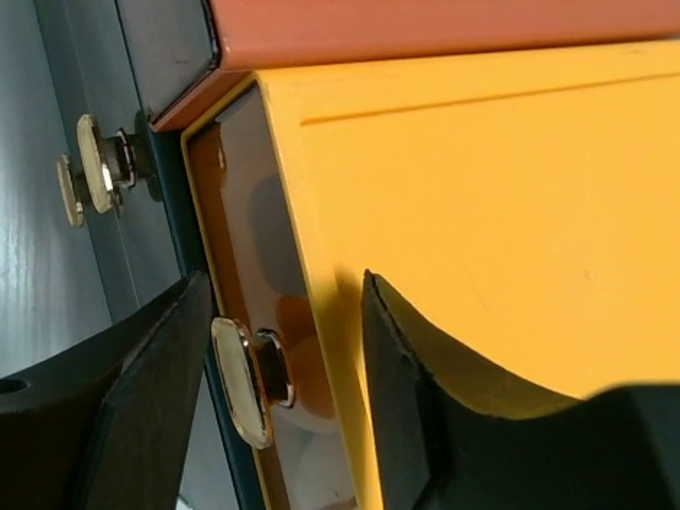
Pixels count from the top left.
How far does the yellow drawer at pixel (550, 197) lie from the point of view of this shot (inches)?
7.5
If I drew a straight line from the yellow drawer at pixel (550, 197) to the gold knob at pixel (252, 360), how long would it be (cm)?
11.3
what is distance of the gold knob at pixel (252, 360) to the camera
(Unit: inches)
6.0
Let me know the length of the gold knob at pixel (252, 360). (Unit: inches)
1.3
